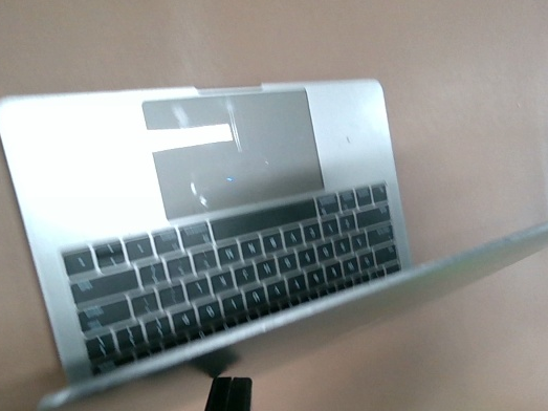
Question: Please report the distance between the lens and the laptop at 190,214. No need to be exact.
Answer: 28 cm

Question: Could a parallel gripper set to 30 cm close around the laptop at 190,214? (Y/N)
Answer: Y

